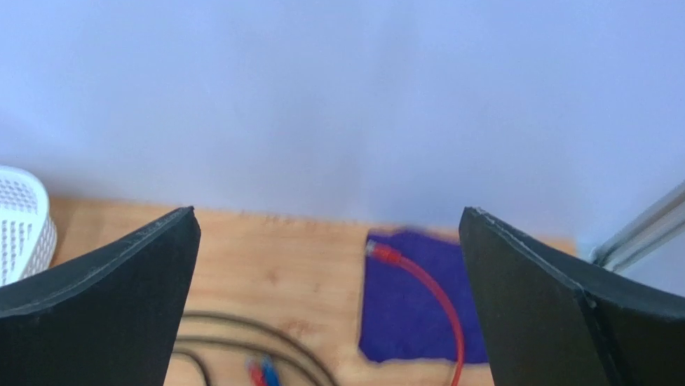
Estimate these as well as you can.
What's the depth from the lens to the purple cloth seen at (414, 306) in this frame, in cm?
Around 55.8 centimeters.

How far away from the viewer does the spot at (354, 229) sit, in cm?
Roughly 61.2 centimeters.

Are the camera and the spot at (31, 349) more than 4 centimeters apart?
yes

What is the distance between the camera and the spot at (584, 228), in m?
That's 0.589 meters.

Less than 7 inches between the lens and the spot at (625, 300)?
yes

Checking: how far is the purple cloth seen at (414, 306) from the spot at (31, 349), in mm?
~520 millimeters

